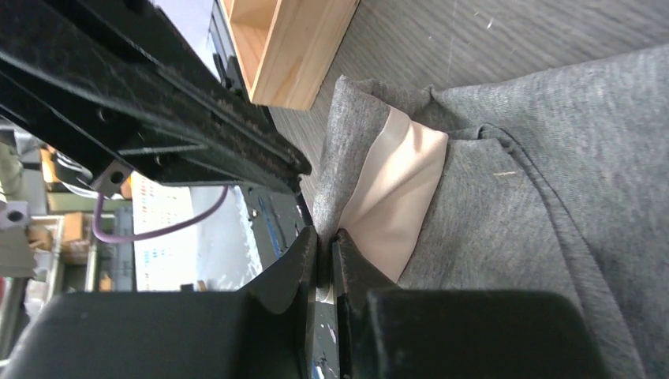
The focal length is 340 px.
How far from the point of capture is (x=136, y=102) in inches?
4.27

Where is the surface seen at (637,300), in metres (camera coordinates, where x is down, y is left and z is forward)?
(0.030, -0.087, 0.095)

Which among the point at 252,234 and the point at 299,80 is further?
the point at 252,234

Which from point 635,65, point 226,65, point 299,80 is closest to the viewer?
point 635,65

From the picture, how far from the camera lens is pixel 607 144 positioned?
0.10 metres

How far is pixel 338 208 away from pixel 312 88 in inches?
5.88

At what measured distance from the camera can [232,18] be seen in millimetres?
303

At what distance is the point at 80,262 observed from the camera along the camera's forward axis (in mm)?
3335

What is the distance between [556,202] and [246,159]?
0.10 m

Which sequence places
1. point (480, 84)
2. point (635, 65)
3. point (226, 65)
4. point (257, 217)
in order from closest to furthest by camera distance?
point (635, 65)
point (480, 84)
point (257, 217)
point (226, 65)

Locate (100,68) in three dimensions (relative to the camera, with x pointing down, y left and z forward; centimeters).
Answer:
(-3.9, 7.2, 10.5)

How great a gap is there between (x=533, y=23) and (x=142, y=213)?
2.214 feet

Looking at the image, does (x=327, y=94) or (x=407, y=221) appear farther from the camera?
(x=327, y=94)

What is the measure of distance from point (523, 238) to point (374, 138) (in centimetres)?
6.6

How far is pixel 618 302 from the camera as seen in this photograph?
0.10 metres

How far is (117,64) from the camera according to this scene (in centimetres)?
10.8

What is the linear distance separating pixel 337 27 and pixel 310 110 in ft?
0.23

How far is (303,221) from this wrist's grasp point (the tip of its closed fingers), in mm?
135

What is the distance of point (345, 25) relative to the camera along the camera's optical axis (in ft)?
0.74

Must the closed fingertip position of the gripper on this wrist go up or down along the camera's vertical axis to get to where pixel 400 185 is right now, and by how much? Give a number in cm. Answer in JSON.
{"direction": "up", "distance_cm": 2.2}

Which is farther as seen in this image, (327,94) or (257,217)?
(257,217)

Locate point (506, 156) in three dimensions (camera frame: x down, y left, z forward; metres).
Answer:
(-0.013, -0.064, 0.123)

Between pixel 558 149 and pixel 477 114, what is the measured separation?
3.2 centimetres

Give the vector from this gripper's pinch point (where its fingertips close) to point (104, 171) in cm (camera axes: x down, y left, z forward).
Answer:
(-2.8, 9.7, 0.0)

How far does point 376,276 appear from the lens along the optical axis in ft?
0.30

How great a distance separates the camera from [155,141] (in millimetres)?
136

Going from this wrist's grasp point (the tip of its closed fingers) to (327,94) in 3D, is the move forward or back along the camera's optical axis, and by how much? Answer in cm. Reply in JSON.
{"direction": "forward", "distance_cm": 10.2}
